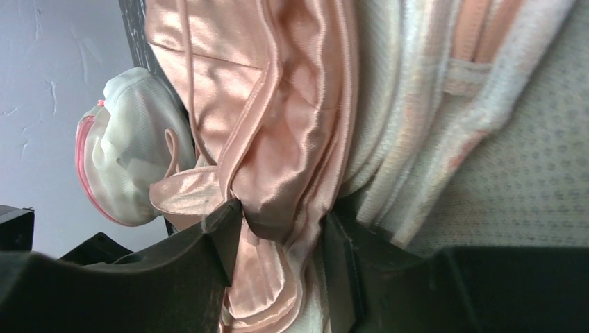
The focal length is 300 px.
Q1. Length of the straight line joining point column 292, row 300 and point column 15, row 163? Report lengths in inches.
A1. 25.0 in

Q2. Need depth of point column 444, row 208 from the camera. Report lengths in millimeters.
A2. 100 mm

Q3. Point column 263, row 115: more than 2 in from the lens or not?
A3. Yes

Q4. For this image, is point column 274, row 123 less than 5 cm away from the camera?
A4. No

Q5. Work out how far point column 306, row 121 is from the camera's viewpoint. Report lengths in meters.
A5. 0.109 m

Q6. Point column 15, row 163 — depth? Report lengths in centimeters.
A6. 53.4 cm

